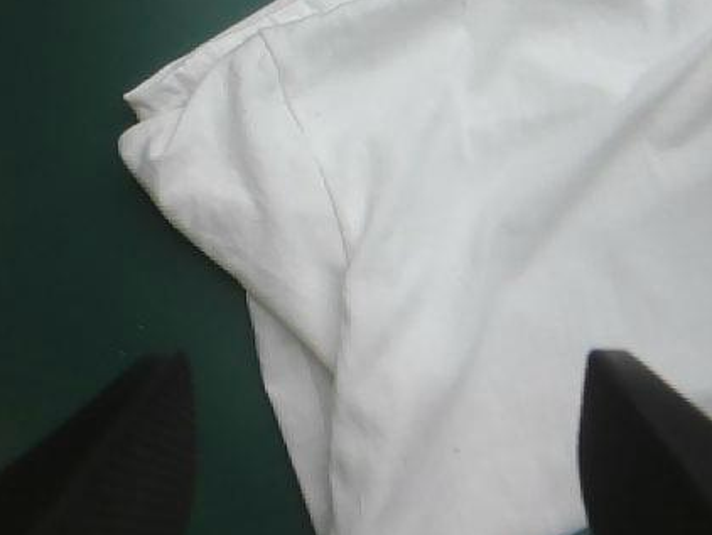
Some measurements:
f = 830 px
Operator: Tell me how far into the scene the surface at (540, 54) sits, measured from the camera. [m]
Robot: 0.404 metres
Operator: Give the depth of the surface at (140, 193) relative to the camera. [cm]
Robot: 39.5 centimetres
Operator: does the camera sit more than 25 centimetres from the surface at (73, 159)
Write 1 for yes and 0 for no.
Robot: 1
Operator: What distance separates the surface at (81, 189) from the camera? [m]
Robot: 0.394 metres
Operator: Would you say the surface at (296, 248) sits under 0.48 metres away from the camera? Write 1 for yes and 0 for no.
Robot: 1
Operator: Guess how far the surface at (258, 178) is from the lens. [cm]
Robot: 36.8 centimetres
